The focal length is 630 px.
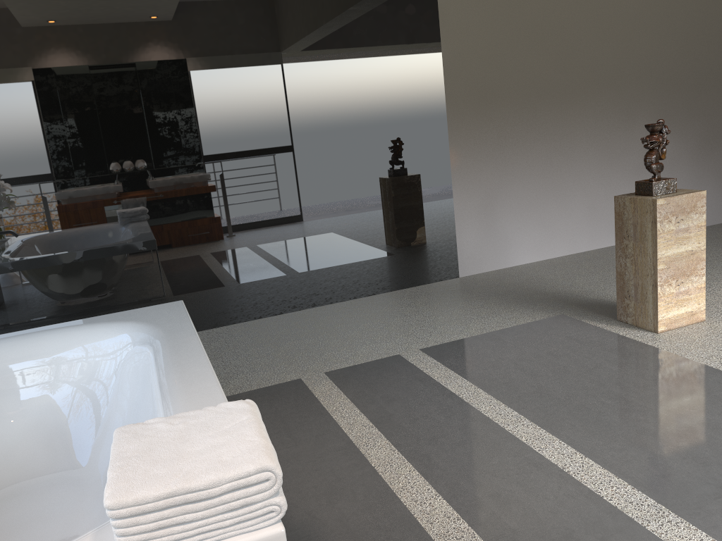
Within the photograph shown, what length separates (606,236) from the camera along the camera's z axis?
207 inches

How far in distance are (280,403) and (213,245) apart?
156cm

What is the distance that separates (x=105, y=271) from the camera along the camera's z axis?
12.7ft

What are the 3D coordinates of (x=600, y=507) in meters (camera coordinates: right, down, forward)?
(0.72, 0.73, 1.89)

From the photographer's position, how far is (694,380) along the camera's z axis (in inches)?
104

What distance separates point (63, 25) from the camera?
3.59 m

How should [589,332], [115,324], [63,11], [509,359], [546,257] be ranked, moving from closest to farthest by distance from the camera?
[115,324]
[509,359]
[589,332]
[63,11]
[546,257]

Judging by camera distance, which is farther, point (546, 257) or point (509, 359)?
point (546, 257)

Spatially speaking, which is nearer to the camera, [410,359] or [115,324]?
[115,324]

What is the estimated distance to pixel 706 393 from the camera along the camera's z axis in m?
2.53

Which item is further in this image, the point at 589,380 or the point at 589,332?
the point at 589,332

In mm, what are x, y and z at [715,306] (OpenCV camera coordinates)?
(1996, 240, 3522)

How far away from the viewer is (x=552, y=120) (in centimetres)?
488

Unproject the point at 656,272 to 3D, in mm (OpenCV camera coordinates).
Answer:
(1491, 40, 3151)

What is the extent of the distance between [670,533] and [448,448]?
79 cm

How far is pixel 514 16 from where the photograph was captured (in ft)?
15.1

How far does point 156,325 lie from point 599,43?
4115 millimetres

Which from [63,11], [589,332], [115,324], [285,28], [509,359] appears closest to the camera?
[115,324]

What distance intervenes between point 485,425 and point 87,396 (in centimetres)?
162

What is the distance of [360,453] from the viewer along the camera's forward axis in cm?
236

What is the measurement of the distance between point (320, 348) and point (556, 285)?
1.77 m

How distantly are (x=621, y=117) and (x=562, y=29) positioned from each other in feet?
2.95

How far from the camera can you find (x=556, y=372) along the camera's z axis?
2885mm
